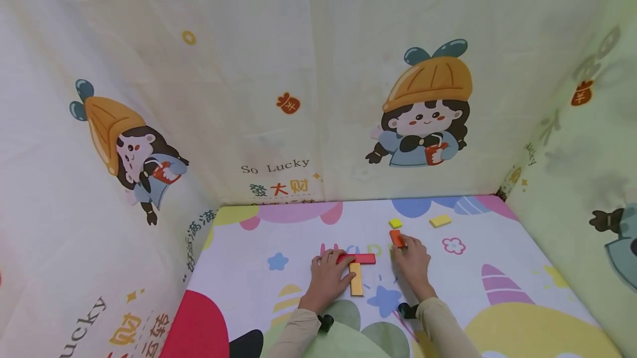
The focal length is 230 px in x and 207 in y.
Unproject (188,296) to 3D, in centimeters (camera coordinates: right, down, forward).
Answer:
(-35.3, 35.5, 62.0)

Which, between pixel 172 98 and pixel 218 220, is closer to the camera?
pixel 172 98

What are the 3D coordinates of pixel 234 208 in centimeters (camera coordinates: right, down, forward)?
(-31.4, 12.5, 85.0)

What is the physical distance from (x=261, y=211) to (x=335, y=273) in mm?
379

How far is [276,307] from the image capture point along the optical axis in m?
0.581

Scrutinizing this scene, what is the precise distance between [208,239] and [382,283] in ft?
1.825

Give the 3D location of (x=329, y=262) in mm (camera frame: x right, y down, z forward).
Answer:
(25, 243, 597)

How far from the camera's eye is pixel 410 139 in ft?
2.151

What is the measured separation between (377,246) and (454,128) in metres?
0.431

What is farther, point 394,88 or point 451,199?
point 451,199

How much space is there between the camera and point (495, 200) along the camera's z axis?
775 mm

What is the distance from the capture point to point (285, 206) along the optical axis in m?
0.840

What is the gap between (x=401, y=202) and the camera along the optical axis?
804 mm

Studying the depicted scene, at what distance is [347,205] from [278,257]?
0.982 feet

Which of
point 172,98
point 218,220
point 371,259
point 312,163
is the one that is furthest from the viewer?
point 218,220

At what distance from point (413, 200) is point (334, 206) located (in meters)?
0.278

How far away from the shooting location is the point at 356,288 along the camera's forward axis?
598 millimetres

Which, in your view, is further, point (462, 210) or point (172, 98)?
point (462, 210)

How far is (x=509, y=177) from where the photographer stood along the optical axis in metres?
0.770

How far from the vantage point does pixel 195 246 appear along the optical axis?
0.875 m

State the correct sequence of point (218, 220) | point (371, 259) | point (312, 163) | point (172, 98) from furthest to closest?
point (218, 220) → point (312, 163) → point (371, 259) → point (172, 98)

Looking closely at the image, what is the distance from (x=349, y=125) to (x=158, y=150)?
553mm

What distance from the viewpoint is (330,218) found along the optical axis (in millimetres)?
777
